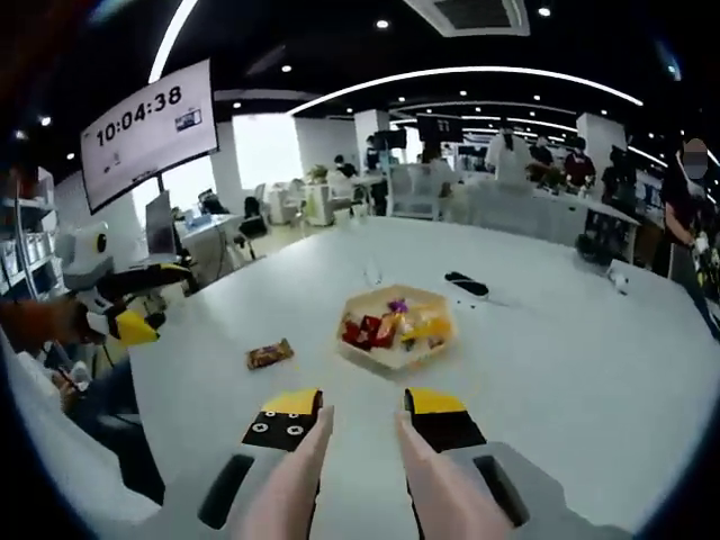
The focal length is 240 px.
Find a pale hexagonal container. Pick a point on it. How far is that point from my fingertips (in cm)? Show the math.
Where the fingertips would meet: pixel (384, 375), depth ≈ 12.8 cm
Pale hexagonal container: pixel (371, 354), depth ≈ 35.2 cm
Ahead = object depth − fingertip depth = 35.2 − 12.8 = 22.4 cm
Right of the fingertips ≈ 0.0 cm
Down from the fingertips ≈ 6.1 cm
Total distance = √(ahead² + right² + down²) = √(22.4² + 0.0² + 6.1²) = 23.2 cm
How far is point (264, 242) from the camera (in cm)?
371.1
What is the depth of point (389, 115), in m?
5.60
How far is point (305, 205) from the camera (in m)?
4.19
